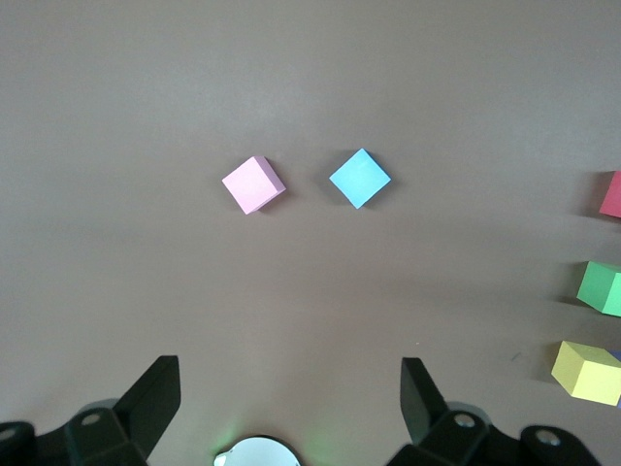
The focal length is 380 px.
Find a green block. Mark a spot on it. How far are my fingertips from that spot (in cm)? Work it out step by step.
Where the fingertips would meet: at (289, 379), depth ≈ 16.4 cm
Green block: at (600, 288), depth ≈ 52.0 cm
Ahead = object depth - fingertip depth = 52.0 - 16.4 = 35.6 cm
Right of the fingertips ≈ 41.1 cm
Down from the fingertips ≈ 1.0 cm
Total distance = √(ahead² + right² + down²) = √(35.6² + 41.1² + 1.0²) = 54.4 cm
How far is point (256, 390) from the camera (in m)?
0.682
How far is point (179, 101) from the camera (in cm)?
59.3
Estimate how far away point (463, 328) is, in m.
0.605
